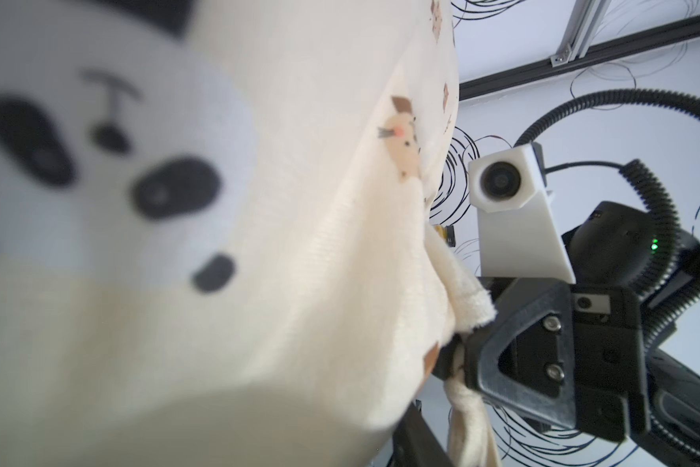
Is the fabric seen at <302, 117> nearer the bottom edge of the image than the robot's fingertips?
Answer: No.
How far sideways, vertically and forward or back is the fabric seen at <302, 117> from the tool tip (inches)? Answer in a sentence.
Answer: Head 0 inches left, 3 inches up and 0 inches back.
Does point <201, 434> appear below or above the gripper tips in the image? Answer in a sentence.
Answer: In the image, point <201, 434> is below the gripper tips.
